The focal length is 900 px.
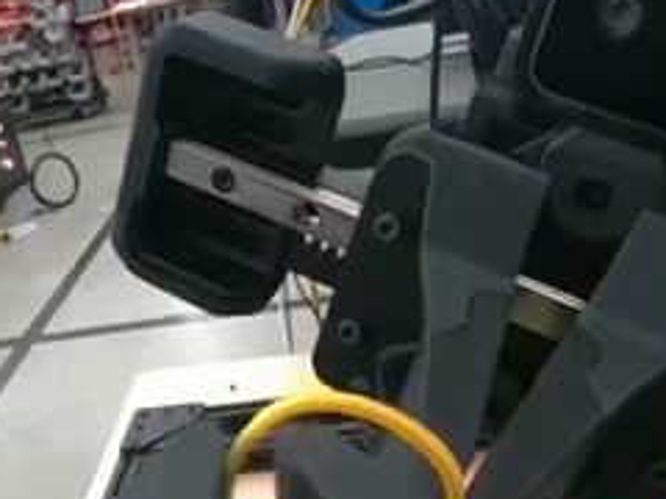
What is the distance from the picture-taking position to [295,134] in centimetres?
19.7

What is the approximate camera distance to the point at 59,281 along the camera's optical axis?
346.0 cm

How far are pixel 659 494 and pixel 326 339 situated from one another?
0.222 feet

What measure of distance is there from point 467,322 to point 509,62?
0.061 m

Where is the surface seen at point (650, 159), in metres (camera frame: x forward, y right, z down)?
(0.180, 0.057, -0.016)

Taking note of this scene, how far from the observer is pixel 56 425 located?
2.468 metres

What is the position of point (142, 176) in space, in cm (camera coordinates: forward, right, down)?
(19.9, -4.3, -1.7)

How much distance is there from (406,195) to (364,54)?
46.55 inches

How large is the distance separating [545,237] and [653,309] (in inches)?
1.14

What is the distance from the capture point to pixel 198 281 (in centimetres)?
21.2

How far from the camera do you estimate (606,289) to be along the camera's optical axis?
162mm

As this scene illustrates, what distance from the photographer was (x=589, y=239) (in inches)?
7.08

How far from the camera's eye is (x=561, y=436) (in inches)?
5.38

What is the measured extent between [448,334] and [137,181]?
3.30 inches

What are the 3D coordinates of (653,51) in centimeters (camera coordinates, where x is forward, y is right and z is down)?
(18.0, 5.7, -3.6)

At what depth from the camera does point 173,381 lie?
0.797m

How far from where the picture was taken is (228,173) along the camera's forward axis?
20.0 cm
